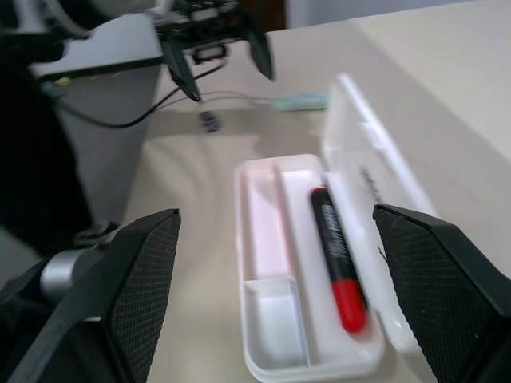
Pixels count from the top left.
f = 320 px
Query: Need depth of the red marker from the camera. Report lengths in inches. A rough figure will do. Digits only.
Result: 9
